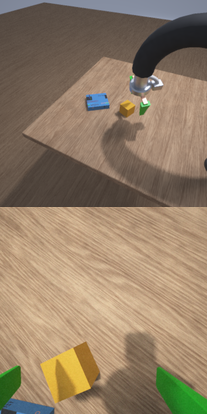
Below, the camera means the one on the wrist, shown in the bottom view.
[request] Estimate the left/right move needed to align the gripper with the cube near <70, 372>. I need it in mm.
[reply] 24 millimetres left
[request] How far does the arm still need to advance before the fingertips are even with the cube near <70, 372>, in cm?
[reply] 4.3 centimetres
